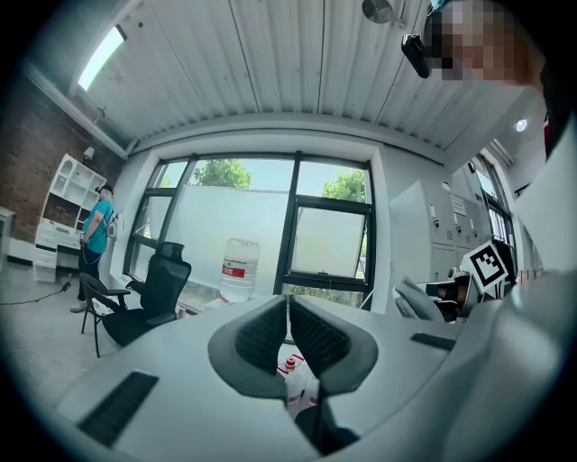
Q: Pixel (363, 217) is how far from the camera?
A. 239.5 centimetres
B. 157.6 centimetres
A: B
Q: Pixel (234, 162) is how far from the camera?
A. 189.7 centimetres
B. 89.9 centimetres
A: A
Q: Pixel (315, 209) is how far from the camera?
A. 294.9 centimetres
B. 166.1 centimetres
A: B
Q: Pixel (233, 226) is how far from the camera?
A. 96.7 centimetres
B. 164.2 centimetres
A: B
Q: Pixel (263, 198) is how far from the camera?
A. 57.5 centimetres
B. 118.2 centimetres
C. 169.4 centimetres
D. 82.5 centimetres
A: C
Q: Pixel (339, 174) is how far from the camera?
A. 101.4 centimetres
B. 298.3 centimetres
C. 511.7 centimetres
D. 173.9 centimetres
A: D
